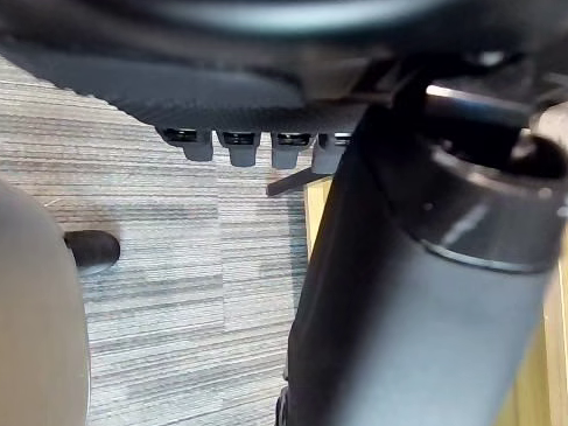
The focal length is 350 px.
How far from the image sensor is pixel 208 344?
0.591 metres

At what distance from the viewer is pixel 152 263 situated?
1.812ft

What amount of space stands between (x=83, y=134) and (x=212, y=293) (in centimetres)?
32.3

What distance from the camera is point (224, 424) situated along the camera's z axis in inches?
23.58

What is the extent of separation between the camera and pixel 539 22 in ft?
0.143

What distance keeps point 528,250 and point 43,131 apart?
59.3cm

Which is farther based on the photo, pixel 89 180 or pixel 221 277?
pixel 221 277

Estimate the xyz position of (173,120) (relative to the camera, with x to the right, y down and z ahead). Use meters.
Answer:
(-0.022, -0.019, 0.069)

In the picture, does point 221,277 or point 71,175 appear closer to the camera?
point 71,175

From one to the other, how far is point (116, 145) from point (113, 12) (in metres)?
0.552

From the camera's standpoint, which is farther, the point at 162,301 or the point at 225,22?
the point at 162,301

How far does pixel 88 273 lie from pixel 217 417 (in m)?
0.327

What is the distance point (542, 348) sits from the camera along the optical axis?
0.925 ft

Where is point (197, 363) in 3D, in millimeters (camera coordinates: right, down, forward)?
(-145, 251, 581)

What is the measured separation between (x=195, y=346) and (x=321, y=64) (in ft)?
1.991

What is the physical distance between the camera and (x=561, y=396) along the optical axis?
0.873 feet

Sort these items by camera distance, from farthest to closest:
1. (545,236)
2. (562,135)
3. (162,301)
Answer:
(162,301), (562,135), (545,236)

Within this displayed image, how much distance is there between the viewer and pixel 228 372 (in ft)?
1.987

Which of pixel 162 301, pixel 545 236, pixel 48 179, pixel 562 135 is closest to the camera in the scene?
pixel 545 236

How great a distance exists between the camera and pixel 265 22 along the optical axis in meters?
0.042

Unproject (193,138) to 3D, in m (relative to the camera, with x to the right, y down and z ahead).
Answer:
(-0.026, -0.022, 0.099)

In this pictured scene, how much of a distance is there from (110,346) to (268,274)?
0.916 ft

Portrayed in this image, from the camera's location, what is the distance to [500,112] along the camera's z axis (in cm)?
4.5
